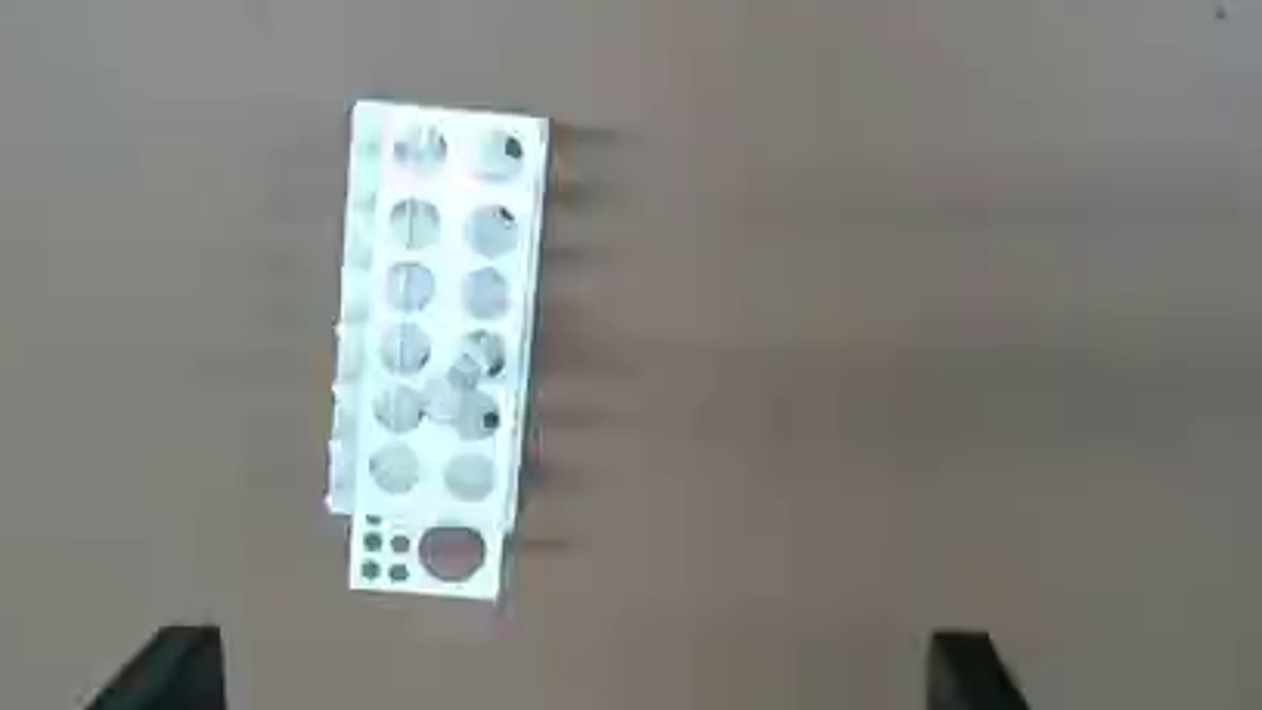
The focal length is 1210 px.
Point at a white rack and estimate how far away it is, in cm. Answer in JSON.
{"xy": [441, 351], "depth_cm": 53.8}
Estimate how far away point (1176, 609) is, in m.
0.67
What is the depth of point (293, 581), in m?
0.65
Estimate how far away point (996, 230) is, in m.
0.64
